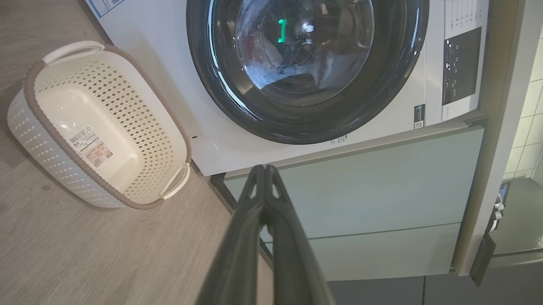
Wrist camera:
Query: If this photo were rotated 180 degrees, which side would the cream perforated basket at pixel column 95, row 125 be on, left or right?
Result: Right.
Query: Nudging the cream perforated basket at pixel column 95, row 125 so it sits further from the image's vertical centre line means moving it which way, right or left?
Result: Left.
